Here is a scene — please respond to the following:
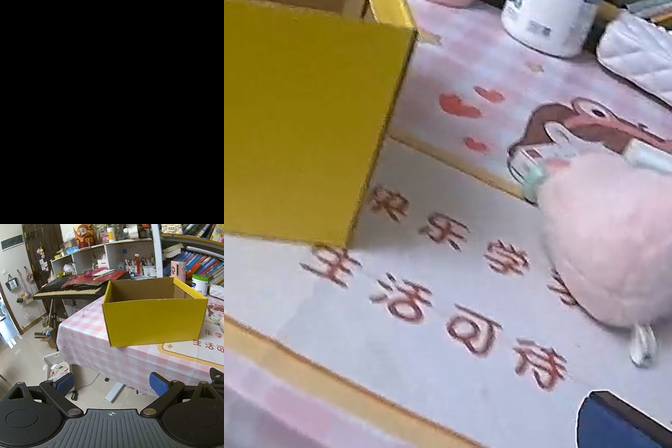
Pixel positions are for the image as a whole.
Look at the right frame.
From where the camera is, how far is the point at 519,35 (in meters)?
0.63

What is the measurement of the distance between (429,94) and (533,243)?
161 mm

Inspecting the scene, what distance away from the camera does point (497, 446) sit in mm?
252

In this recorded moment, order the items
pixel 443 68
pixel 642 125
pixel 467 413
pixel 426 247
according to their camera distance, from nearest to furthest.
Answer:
pixel 467 413 → pixel 426 247 → pixel 443 68 → pixel 642 125

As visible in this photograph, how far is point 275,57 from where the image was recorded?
0.24m

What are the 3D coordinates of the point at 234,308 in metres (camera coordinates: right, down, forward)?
(-0.090, 0.036, 0.260)

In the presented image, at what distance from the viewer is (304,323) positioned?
0.879 feet

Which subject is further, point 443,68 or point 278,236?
point 443,68

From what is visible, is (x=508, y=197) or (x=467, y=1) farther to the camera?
(x=467, y=1)

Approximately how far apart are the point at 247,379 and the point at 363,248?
0.10 meters

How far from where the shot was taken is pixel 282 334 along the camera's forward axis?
10.17 inches

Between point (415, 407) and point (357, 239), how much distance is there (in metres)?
0.10

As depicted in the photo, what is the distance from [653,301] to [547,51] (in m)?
0.39

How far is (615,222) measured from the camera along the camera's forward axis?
0.30 metres

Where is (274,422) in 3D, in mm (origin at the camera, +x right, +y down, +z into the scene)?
(-65, 75, 229)

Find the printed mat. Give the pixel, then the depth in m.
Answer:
[399,292], 0.302 m

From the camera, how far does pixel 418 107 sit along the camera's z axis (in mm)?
451

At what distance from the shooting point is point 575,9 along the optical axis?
604mm
